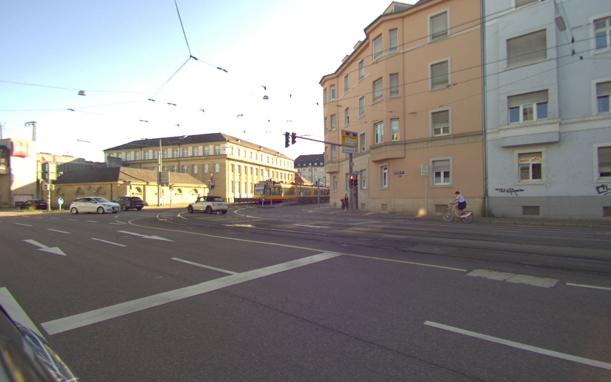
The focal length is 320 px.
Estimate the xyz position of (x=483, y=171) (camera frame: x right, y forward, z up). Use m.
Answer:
(11.52, 21.01, 1.24)

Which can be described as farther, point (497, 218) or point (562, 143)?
point (497, 218)

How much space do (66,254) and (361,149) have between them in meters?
21.5

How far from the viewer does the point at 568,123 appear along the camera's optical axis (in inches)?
715

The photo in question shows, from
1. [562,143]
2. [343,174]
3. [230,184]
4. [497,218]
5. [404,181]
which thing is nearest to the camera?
[562,143]

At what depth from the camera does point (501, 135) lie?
19807 mm

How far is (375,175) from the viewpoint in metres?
27.9

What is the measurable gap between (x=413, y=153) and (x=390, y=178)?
8.59 ft

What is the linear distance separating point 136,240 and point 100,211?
1995 centimetres

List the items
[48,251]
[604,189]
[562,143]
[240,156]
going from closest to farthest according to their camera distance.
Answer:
[48,251]
[604,189]
[562,143]
[240,156]

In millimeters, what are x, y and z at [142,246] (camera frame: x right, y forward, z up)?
(-4892, 9689, -1628)

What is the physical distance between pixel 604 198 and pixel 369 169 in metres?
15.7

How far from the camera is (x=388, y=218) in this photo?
922 inches

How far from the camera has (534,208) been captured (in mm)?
19274

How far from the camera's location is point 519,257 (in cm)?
734

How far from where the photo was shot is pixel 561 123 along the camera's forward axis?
18332 millimetres

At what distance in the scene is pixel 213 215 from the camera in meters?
24.8

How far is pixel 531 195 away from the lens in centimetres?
1932

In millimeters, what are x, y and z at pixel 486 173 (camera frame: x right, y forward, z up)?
(11641, 20961, 1089)

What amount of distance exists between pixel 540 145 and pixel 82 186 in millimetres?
54430

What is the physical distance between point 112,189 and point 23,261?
43.2 m

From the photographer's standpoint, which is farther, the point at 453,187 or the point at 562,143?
the point at 453,187

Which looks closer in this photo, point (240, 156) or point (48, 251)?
point (48, 251)
